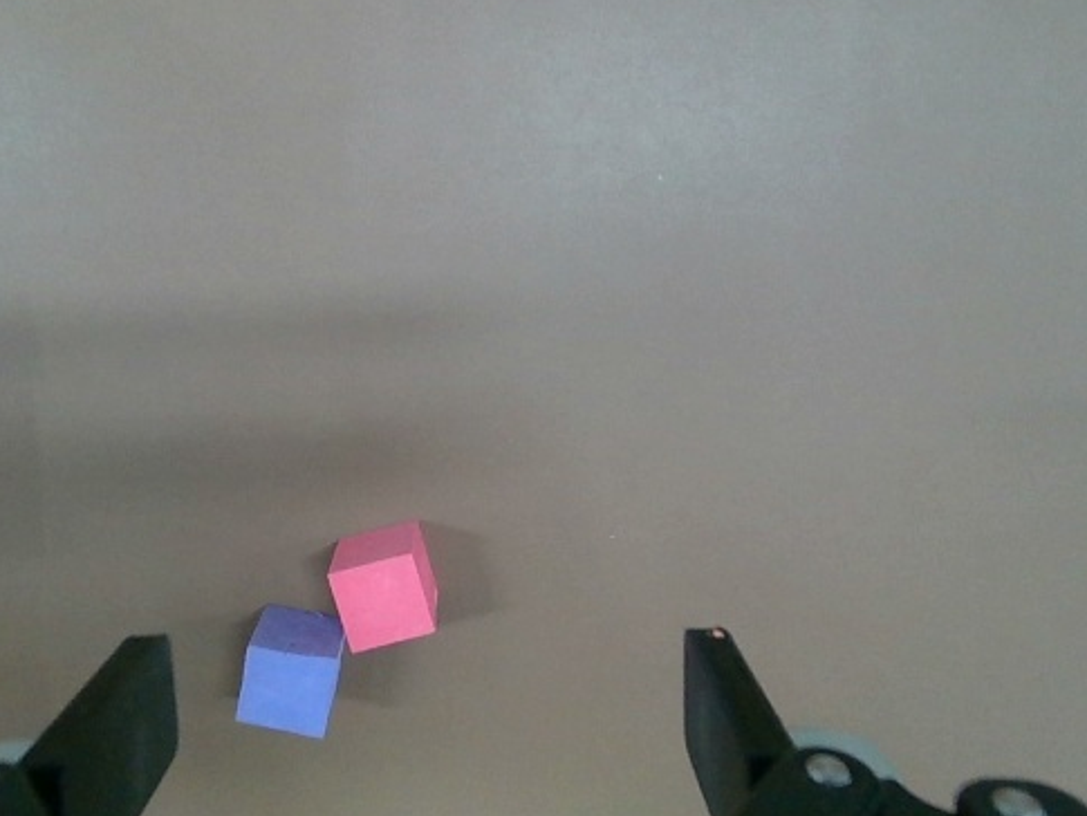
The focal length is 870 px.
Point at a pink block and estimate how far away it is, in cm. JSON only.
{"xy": [382, 575], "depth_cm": 57.5}
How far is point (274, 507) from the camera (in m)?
0.630
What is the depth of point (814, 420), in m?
0.616
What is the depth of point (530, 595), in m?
0.639
